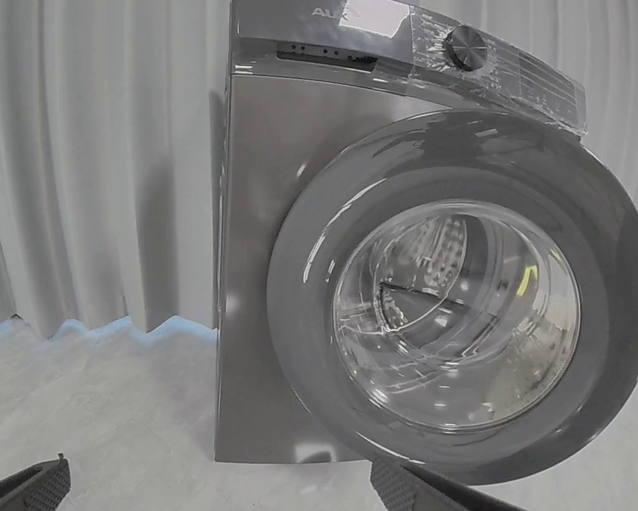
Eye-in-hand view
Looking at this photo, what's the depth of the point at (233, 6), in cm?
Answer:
32.0
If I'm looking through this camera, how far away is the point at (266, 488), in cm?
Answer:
56.9
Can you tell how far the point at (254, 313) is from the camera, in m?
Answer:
0.462
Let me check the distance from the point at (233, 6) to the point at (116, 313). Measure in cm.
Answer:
99.9
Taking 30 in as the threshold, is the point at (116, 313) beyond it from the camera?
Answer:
yes
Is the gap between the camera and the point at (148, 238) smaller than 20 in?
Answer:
no
